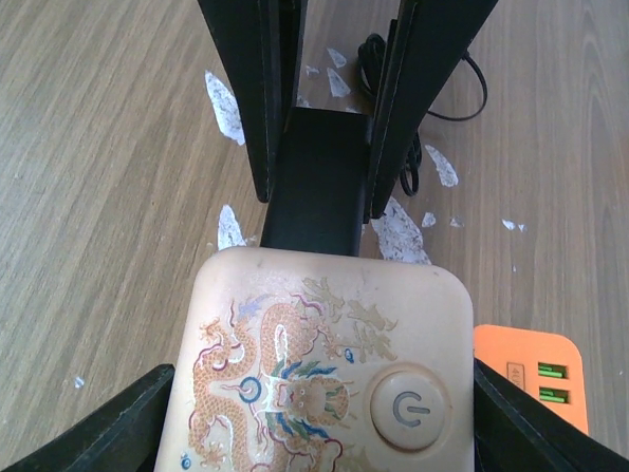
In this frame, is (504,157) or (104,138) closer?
(104,138)

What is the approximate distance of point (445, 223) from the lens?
218 mm

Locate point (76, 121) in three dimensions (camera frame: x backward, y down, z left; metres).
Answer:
(-0.156, -0.043, 0.090)

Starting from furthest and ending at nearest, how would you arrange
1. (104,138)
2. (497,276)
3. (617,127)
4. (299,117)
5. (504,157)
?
(617,127) > (504,157) > (497,276) > (104,138) > (299,117)

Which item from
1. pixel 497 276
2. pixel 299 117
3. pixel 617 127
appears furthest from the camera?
pixel 617 127

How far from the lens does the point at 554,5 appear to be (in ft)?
1.104

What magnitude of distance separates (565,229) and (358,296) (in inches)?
9.15

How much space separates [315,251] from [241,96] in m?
0.043

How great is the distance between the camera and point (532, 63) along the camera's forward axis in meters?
0.298

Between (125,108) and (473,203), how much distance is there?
180 mm

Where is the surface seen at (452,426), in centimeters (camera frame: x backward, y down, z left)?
(-7.0, 3.3, -2.4)

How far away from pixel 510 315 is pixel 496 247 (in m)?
0.037

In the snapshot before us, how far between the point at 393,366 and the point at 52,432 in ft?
0.377

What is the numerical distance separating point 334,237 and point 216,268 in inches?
1.37

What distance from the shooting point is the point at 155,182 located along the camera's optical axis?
16.2 centimetres

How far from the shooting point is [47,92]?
0.509 feet

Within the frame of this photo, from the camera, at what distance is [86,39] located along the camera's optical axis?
0.168 m

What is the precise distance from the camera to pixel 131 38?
0.577ft

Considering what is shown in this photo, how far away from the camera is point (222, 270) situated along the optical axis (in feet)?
0.265

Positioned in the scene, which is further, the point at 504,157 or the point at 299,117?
the point at 504,157

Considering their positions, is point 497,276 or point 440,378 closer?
point 440,378

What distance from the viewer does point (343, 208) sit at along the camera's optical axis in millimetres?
109

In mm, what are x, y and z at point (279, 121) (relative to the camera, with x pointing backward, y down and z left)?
(-117, -32, 10)
